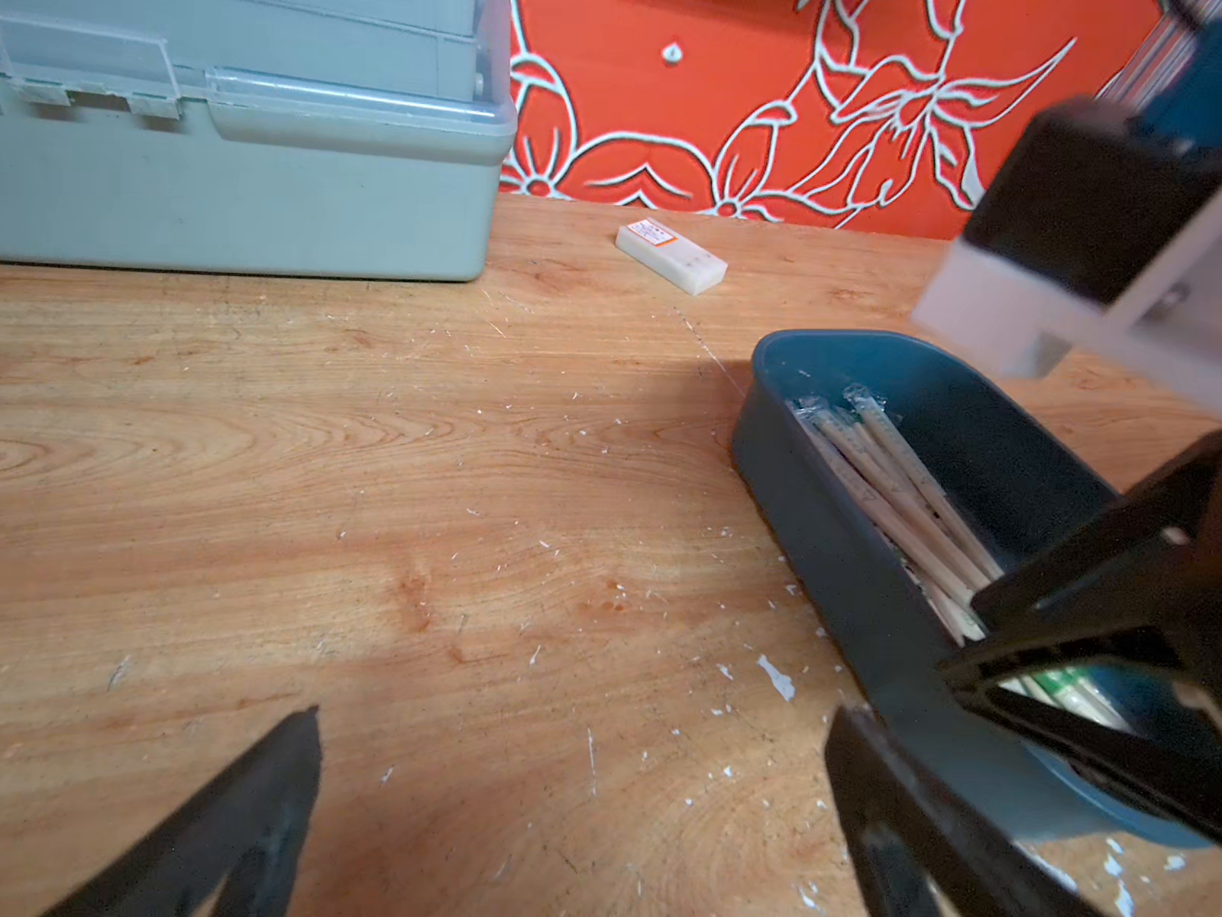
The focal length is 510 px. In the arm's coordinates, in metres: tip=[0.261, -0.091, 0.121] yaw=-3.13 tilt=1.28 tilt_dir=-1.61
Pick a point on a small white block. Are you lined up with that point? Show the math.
Small white block: pixel (691, 269)
Going straight down, the gripper lands at: (510, 857)
Gap right in the image ≈ 0.123 m
Gap up in the image ≈ 0.386 m
Image right, in the arm's axes = (cos(yaw), sin(yaw)) = (cos(-3.13), sin(-3.13)) = (-1.000, -0.012)
Image up, in the arm's axes = (-sin(yaw), cos(yaw)) = (0.012, -1.000)
Move = gap right × image right + gap up × image up = 0.123 × (-1.000, -0.012) + 0.386 × (0.012, -1.000) = (-0.118, -0.387) m
Goal = tip + move = (0.261, -0.091) + (-0.118, -0.387) = (0.143, -0.478) m
Length of the move = √((-0.118)² + (-0.387)²) = 0.405 m
Lined up (within 0.02 m)? 0.405 ≥ 0.02, so no
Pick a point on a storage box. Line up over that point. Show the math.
Storage box: pixel (212, 135)
Going straight down, the gripper lands at: (510, 857)
Gap right in the image ≈ -0.194 m
Gap up in the image ≈ 0.276 m
Image right, in the arm's axes = (cos(yaw), sin(yaw)) = (cos(-3.13), sin(-3.13)) = (-1.000, -0.012)
Image up, in the arm's axes = (-sin(yaw), cos(yaw)) = (0.012, -1.000)
Move = gap right × image right + gap up × image up = -0.194 × (-1.000, -0.012) + 0.276 × (0.012, -1.000) = (0.197, -0.274) m
Goal = tip + move = (0.261, -0.091) + (0.197, -0.274) = (0.458, -0.365) m
Length of the move = √(0.197² + (-0.274)²) = 0.337 m
Lined up before moving (within 0.02 m)? 0.337 ≥ 0.02, so no
